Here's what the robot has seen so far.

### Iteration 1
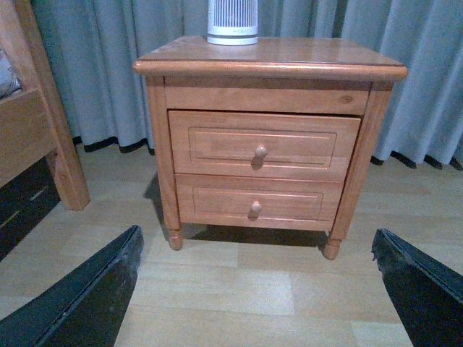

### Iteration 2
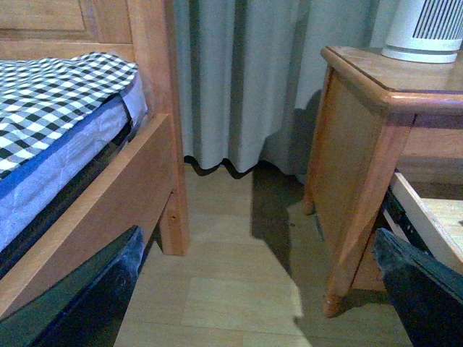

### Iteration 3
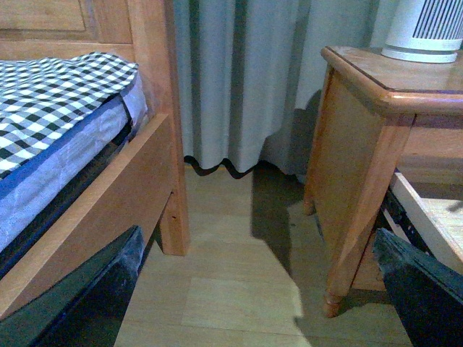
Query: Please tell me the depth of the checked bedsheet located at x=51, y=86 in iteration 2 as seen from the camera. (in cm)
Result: 34.3 centimeters
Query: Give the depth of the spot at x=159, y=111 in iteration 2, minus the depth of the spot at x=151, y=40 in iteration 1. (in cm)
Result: -43.2 centimeters
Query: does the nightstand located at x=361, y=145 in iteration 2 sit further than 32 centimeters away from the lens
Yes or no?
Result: yes
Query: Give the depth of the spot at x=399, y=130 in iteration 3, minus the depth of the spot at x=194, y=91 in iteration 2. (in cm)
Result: -53.7 centimeters
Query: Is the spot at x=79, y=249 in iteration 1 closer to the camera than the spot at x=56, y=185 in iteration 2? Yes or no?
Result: no
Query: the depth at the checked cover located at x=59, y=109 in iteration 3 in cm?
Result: 30.3 centimeters
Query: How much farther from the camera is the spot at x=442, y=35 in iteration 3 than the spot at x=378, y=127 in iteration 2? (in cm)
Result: 10.9 centimeters
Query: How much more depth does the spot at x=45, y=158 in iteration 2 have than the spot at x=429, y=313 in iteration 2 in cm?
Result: 19.7 centimeters
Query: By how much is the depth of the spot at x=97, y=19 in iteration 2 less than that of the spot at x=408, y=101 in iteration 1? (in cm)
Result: 55.9 centimeters
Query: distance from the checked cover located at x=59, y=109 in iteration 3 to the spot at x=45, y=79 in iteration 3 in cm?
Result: 10.1 centimeters
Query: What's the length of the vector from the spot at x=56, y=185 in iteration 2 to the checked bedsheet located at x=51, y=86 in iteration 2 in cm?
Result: 13.7 centimeters
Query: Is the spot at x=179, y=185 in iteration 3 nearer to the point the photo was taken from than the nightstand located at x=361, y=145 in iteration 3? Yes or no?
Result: no
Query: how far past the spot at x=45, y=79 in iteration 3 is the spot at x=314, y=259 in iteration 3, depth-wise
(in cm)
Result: 38.3 centimeters
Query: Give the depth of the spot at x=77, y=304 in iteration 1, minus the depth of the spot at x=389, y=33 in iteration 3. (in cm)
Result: -50.2 centimeters
